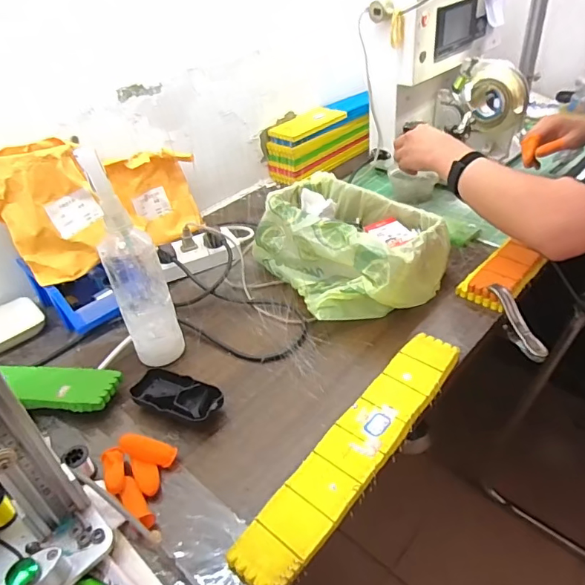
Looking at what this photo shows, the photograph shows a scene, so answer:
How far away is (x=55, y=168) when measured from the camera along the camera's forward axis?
63.2 cm

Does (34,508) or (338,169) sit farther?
(338,169)

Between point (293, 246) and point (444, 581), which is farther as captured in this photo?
point (444, 581)

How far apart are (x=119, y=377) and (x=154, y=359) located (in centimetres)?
4.8

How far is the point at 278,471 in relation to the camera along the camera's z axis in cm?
49.3

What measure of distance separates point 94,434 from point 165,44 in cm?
61.8

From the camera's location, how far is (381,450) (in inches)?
18.74

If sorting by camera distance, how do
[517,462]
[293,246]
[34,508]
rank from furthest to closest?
[517,462] → [293,246] → [34,508]

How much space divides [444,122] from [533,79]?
0.210 meters

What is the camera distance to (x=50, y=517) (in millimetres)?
422

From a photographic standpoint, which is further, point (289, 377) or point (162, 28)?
point (162, 28)

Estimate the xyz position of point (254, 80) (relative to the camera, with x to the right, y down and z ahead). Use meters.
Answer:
(-0.076, -0.420, 0.928)

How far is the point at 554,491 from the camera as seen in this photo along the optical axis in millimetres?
1040

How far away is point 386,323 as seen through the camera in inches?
25.44

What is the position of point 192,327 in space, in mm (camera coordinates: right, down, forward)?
(-142, 49, 668)

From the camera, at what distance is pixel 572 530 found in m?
1.001

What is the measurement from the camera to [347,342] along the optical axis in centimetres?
61.6

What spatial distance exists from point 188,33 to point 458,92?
51.5 cm

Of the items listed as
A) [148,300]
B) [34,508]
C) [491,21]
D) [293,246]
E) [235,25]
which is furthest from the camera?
[491,21]

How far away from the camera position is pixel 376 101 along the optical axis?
936 mm

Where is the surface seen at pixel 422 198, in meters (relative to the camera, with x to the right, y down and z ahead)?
(0.243, -0.176, 0.880)

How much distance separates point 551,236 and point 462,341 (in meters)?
0.171

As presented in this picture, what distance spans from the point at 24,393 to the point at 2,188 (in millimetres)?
272
